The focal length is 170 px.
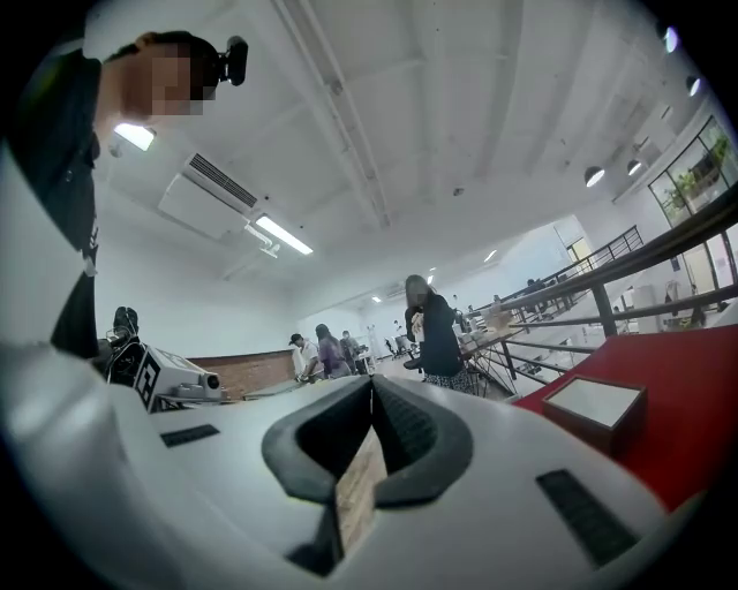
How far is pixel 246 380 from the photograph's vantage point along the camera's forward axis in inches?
97.61

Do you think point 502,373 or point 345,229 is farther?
point 345,229

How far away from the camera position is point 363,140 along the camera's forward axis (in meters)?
1.812

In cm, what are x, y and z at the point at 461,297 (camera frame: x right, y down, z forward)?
(259.2, 23.1, 463.2)

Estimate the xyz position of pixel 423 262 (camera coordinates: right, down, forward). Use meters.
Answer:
(1.149, -0.603, 3.669)

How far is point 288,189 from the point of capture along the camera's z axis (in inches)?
89.76

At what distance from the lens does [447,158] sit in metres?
2.590

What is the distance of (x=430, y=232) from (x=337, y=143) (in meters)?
2.583

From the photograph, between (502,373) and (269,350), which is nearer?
(502,373)

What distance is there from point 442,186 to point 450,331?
3.292m

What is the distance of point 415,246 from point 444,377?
2.981 m

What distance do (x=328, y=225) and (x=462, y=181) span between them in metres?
3.086

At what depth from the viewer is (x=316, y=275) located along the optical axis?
13.715 ft

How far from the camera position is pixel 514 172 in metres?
2.992

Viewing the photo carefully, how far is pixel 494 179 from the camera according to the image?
3.141m

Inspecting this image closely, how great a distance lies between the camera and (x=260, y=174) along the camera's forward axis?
6.116 feet

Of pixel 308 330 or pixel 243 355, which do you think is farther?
pixel 308 330

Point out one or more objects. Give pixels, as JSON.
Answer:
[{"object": "container", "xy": [594, 409]}]
